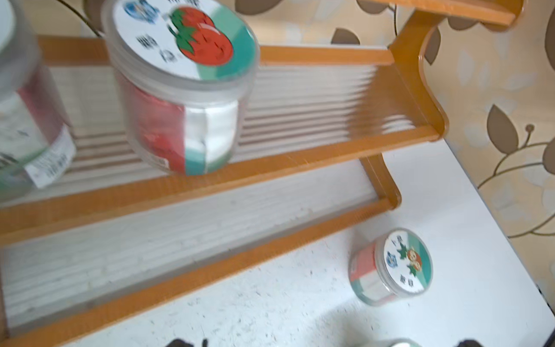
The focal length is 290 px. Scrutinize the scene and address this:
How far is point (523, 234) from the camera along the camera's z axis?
0.576 metres

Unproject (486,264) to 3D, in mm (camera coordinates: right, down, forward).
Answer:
(405, 164, 486)

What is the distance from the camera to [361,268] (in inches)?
14.70

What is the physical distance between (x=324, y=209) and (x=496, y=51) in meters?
0.532

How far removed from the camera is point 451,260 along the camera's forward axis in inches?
18.35

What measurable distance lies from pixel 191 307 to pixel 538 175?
2.301 feet

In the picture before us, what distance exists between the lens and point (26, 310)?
0.985ft

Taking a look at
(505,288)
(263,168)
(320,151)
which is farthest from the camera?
(505,288)

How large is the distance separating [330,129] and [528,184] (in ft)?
1.845

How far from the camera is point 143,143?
0.218 m

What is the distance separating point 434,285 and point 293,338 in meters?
0.256

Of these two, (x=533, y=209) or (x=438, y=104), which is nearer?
(x=438, y=104)

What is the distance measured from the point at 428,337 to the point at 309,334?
0.629 feet

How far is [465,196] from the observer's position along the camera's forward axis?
55.9 centimetres

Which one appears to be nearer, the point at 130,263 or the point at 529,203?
the point at 130,263

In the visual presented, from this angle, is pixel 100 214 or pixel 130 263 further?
pixel 130 263

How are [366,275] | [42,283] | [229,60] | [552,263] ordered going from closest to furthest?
[229,60] < [42,283] < [366,275] < [552,263]

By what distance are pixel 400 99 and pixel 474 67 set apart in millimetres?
408

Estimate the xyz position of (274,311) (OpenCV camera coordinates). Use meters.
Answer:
(-0.002, 0.161, 0.352)

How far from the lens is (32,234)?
0.196 m

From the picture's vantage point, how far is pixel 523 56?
53.6cm

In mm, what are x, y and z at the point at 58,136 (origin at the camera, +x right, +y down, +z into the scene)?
(-128, -19, 199)

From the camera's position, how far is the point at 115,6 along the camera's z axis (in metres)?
0.177
